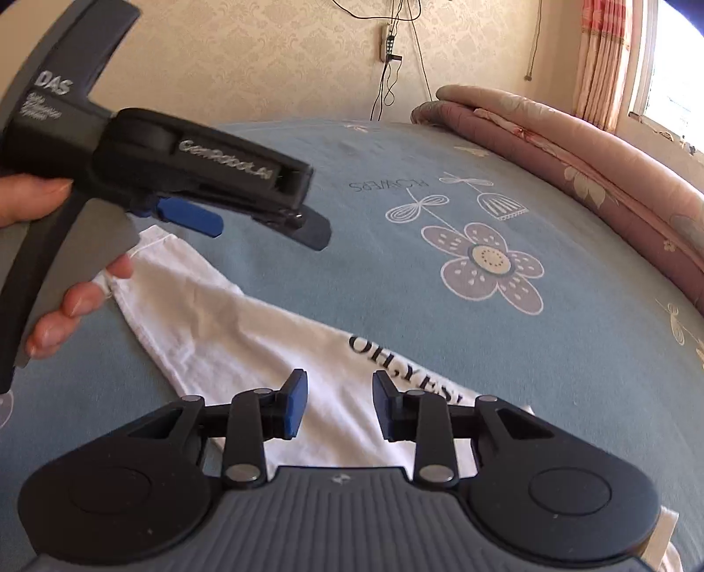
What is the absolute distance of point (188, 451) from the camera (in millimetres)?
67

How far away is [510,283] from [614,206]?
0.509 metres

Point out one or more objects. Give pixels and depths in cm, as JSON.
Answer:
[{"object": "power strip", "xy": [387, 44], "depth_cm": 119.4}, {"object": "blue flowered bed sheet", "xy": [396, 273], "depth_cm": 32.7}, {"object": "white T-shirt", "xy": [247, 335], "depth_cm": 24.8}]

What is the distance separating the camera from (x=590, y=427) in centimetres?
20.1

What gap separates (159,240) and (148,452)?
1.113 feet

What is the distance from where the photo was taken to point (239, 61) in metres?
1.062

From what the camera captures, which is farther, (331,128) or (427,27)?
(427,27)

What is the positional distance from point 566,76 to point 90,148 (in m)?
2.671

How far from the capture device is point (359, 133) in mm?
759

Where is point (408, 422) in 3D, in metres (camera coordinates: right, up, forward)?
(0.022, -0.039, 0.100)

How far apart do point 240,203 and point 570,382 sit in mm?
292

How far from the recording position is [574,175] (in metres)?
0.606

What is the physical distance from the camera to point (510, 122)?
748 millimetres

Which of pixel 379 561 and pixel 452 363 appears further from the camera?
pixel 452 363

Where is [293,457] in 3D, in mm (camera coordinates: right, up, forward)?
(-28, -92, 179)

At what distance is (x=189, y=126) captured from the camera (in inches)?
3.92

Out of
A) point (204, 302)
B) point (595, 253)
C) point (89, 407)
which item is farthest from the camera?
point (595, 253)

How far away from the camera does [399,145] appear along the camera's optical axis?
0.693m
